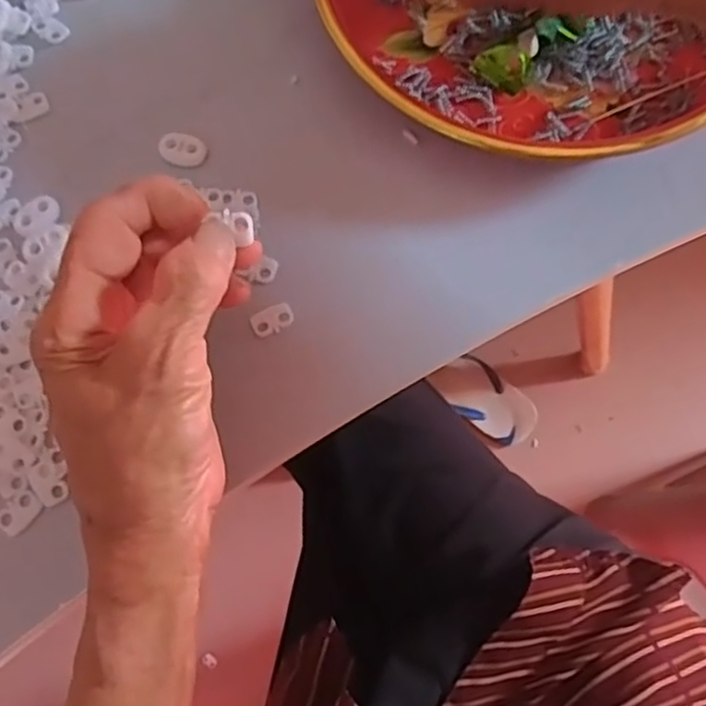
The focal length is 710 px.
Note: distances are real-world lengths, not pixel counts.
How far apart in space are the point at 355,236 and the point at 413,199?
3.2 cm

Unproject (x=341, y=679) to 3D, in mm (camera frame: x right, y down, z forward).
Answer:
(-6, 190, 406)

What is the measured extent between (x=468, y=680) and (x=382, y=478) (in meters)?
0.121

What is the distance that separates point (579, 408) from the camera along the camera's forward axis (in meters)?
1.023

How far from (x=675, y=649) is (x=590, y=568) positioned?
0.194ft

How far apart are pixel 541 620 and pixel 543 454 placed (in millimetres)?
658

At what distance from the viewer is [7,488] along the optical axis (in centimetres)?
28.7

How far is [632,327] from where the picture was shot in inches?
39.96

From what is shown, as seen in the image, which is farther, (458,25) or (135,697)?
(458,25)

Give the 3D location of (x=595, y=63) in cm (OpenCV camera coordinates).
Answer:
(11.1, -13.3, 33.5)

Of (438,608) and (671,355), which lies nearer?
(438,608)

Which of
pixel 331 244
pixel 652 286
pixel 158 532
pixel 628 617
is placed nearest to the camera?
pixel 158 532

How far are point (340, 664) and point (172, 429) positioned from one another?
25.6cm

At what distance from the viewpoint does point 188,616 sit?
239mm

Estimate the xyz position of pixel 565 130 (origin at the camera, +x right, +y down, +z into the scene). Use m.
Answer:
(0.095, -0.100, 0.327)

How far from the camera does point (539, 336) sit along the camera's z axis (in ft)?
3.340

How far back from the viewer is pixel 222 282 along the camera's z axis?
9.33 inches

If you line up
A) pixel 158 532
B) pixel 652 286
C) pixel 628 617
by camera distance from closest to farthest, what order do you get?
1. pixel 158 532
2. pixel 628 617
3. pixel 652 286

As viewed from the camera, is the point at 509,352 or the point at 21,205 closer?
the point at 21,205

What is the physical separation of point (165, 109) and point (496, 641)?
321 millimetres

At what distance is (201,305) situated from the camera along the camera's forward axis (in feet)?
0.745

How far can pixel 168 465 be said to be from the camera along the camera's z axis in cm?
21.6

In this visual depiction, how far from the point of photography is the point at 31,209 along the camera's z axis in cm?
32.3
